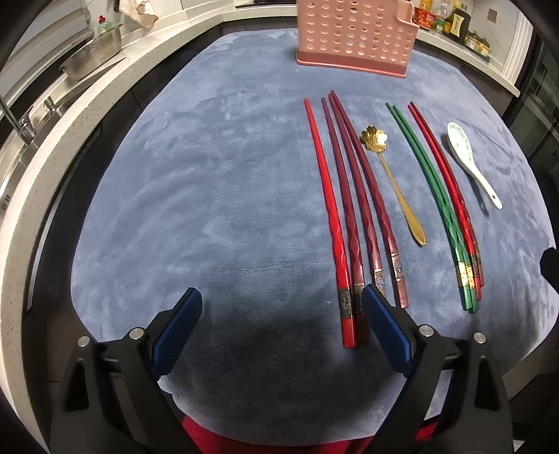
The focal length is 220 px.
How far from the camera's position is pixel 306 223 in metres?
0.152

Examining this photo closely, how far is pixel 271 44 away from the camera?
0.314 metres

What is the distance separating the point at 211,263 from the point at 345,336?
0.102 meters

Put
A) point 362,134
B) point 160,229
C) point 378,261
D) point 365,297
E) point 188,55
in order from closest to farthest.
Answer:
point 365,297
point 378,261
point 160,229
point 362,134
point 188,55

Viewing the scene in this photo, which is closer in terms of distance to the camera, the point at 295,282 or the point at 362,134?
the point at 295,282

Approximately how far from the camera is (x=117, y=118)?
249mm

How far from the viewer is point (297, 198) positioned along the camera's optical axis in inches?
6.32

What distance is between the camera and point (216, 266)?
0.143 m

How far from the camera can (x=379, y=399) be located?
0.098m

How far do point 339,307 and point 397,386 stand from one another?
0.076m

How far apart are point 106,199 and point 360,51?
0.387 metres

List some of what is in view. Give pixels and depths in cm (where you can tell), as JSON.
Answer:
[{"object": "faucet", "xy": [24, 129]}, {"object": "metal colander", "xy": [94, 56]}, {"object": "pink perforated utensil holder", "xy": [353, 35]}, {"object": "gold flower-bowl spoon", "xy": [394, 182], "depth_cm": 16.3}, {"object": "white ceramic spoon", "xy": [468, 157]}, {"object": "blue-grey mat", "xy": [209, 182], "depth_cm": 17.2}]

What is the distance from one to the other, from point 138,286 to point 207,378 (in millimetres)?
88

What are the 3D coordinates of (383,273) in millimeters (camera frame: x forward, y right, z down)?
(132, 70, 32)

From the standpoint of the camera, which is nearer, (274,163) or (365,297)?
(365,297)

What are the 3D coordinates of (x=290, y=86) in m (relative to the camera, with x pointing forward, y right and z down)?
(0.230, 0.014, -0.177)

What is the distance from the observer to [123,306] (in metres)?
0.132

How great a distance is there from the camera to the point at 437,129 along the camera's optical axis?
0.195m
